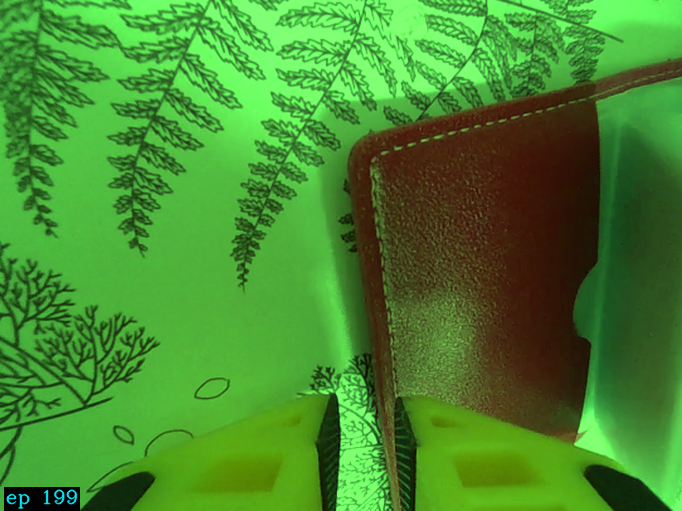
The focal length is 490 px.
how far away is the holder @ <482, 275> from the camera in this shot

11 centimeters.

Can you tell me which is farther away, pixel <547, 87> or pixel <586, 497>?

Pixel <547, 87>.

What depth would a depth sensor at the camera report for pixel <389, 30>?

8 centimeters.

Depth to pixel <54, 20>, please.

6 centimeters.

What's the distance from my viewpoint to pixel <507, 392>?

12 centimeters.

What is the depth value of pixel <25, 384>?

8 centimeters.

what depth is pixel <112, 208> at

7 centimeters.

